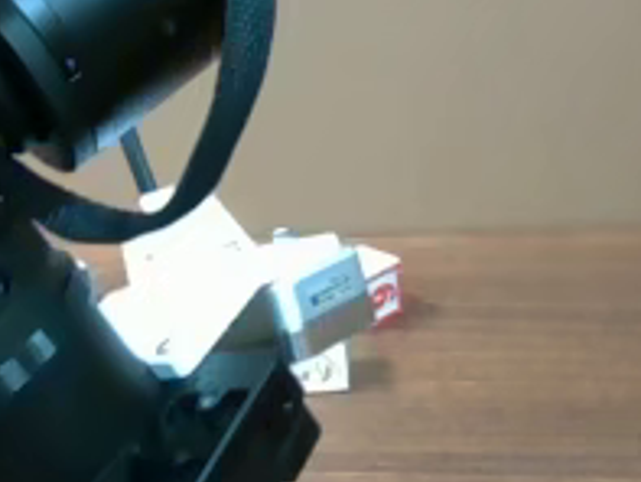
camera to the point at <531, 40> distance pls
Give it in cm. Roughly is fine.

Its depth is about 59 cm.

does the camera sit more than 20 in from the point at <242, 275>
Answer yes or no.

No

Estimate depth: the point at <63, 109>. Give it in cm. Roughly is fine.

It's roughly 20 cm from the lens.

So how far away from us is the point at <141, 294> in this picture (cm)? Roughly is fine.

Somewhere near 29 cm.

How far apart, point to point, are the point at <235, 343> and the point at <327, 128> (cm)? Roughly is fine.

Somewhere around 38 cm.

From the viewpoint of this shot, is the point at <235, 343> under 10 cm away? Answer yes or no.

No

